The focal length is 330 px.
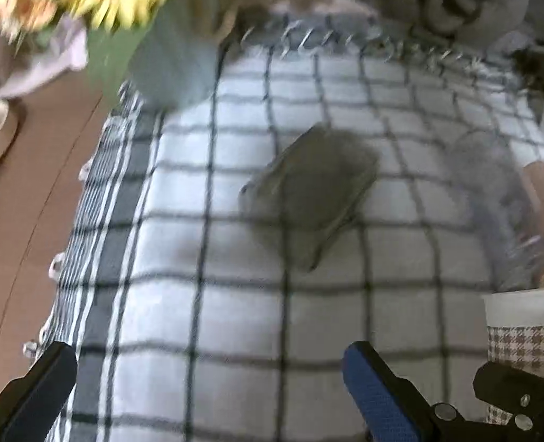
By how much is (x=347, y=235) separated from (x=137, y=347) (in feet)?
0.574

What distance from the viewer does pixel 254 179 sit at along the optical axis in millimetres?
275

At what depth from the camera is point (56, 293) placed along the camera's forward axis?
0.708ft

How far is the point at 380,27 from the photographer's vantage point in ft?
1.261

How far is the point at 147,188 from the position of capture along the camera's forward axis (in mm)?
269

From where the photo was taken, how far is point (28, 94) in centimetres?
40.1

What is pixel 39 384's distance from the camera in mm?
63

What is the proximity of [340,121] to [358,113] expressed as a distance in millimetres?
28

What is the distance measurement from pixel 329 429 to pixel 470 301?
14.5cm

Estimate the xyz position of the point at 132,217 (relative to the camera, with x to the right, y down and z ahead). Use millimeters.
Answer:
(-116, -4, 254)

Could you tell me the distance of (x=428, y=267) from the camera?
0.233m

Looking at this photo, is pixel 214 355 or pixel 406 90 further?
pixel 406 90

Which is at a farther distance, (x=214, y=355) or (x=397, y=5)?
(x=397, y=5)

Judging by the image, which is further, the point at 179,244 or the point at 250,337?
the point at 179,244

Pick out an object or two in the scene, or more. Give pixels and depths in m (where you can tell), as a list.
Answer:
- sunflower vase (171, 52): 0.265 m
- clear glass (498, 205)
- grey pouch (311, 189): 0.270 m
- checked cloth (213, 306): 0.215 m

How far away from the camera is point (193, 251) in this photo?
23.6 centimetres

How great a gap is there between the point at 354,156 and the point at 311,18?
0.789 feet

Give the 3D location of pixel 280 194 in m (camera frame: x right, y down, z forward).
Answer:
(0.007, -0.022, 0.267)
